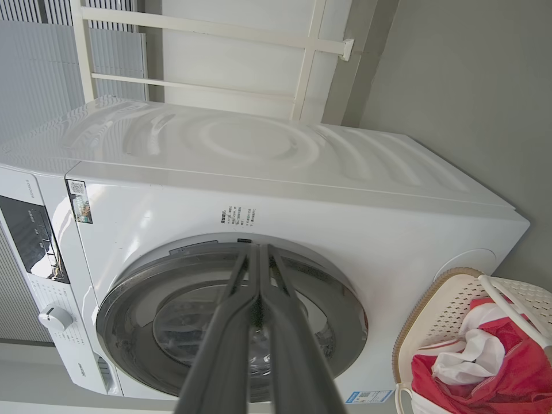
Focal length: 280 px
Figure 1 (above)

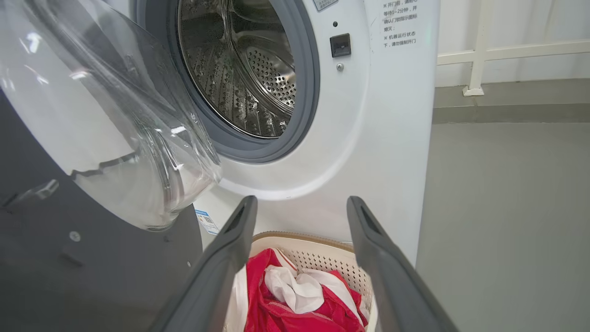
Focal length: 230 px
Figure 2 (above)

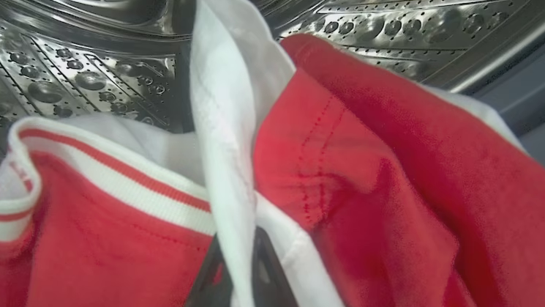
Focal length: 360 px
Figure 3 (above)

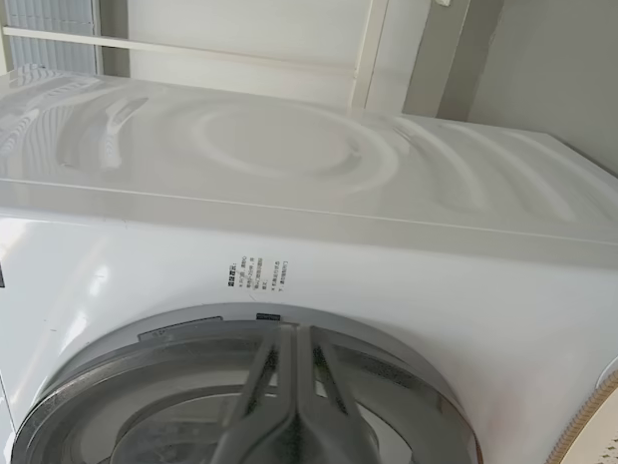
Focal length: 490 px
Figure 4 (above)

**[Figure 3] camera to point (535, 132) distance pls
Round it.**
About 12 cm from the camera.

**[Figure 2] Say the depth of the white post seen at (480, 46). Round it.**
It's roughly 84 cm from the lens.

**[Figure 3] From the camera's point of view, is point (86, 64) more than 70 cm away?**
Nope

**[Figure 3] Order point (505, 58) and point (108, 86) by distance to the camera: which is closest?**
It looks like point (505, 58) is nearer.

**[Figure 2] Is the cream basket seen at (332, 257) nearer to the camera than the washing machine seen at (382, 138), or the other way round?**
The washing machine is in front.

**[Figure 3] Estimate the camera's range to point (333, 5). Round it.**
Close to 36 cm.

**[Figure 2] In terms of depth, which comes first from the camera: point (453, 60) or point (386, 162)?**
Point (386, 162).

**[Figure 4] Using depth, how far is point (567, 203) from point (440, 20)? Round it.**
It comes to 73 cm.

